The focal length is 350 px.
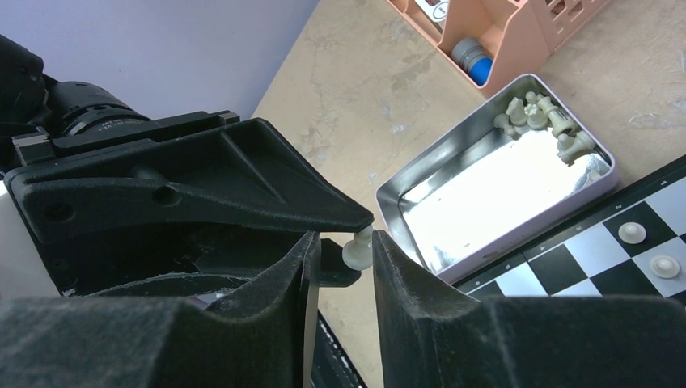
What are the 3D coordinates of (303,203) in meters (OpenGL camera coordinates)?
(-0.019, -0.001, -0.149)

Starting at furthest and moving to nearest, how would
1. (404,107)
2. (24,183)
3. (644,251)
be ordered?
(404,107) → (644,251) → (24,183)

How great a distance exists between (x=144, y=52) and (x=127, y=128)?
0.506 m

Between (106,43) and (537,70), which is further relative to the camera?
(106,43)

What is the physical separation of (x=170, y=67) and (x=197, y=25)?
0.084 meters

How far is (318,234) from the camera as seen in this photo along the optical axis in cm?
13.7

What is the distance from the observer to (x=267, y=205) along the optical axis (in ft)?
0.469

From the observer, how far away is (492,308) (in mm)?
37

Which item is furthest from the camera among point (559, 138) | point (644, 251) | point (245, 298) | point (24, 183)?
point (559, 138)

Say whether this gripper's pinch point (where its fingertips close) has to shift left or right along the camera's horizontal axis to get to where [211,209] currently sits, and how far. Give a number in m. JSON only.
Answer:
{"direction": "left", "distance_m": 0.052}

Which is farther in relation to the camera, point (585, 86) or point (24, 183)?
point (585, 86)

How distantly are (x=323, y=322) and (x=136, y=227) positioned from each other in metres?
0.337

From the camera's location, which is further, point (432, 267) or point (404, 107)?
point (404, 107)

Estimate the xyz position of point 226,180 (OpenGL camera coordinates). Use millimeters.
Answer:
(-54, 8, -153)

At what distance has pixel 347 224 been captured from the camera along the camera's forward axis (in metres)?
0.146

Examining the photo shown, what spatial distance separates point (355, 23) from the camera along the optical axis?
1.789 ft

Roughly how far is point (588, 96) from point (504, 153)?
0.085 meters

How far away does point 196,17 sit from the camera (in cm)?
56.5

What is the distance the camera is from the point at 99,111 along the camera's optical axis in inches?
7.24

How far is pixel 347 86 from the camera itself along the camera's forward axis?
1.723 feet

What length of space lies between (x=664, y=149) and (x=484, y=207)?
145mm

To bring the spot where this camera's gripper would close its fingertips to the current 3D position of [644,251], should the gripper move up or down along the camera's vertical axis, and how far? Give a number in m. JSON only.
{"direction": "down", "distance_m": 0.023}

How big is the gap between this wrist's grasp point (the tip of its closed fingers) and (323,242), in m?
0.029

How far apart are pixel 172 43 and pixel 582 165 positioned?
1.978 ft

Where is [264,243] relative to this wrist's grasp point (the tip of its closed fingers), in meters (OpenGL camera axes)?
(-0.040, -0.007, -0.025)

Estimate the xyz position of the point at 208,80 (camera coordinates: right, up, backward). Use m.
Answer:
(-0.255, 0.216, -0.631)

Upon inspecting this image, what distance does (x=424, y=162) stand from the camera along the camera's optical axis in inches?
14.69
